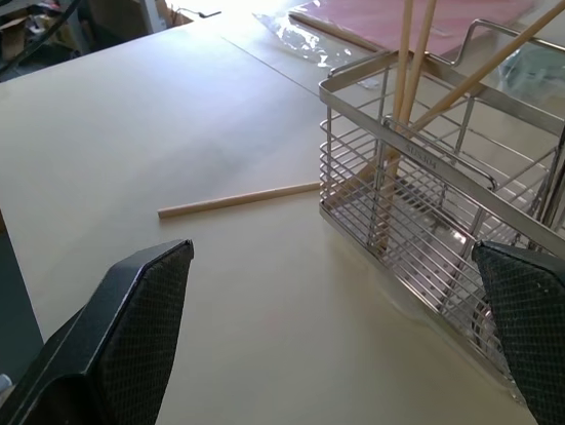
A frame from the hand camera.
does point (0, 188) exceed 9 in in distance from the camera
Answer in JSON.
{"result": true}
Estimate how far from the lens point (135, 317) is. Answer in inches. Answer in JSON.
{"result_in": 2.6}
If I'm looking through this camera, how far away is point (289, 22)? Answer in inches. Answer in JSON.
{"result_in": 28.3}
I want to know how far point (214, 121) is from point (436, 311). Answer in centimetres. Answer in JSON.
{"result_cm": 35.1}
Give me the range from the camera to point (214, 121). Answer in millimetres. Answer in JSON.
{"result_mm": 515}
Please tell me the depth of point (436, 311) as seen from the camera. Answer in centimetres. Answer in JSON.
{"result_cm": 29.2}
